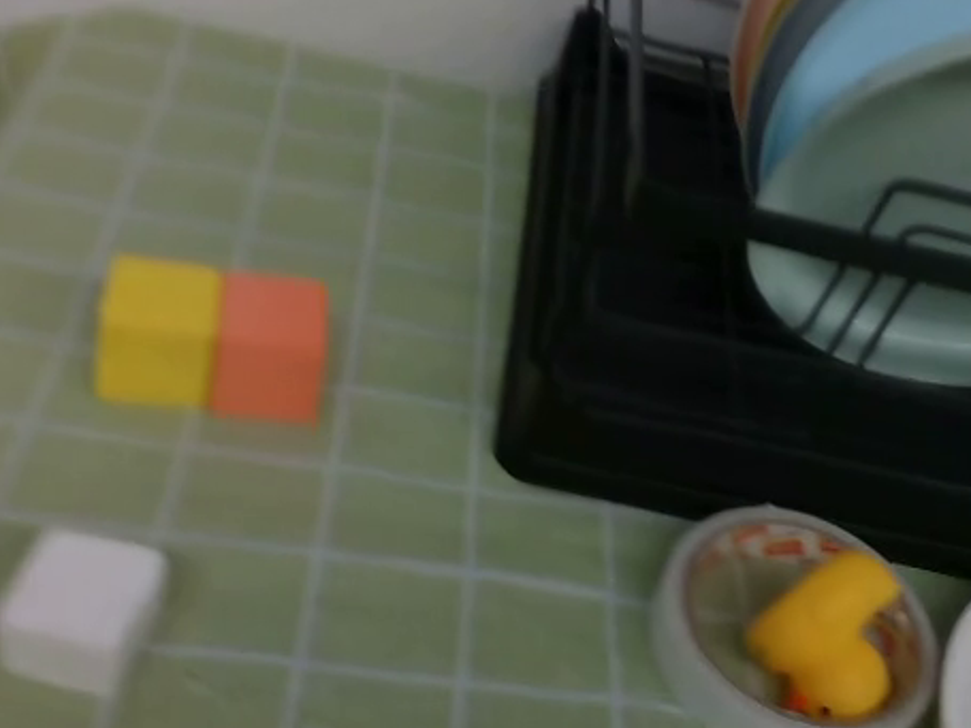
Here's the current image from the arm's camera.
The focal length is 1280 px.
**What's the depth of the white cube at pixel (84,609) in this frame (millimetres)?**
362 millimetres

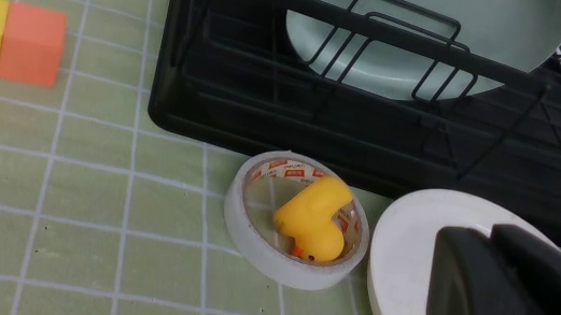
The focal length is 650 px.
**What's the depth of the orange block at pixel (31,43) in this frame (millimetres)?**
425 millimetres

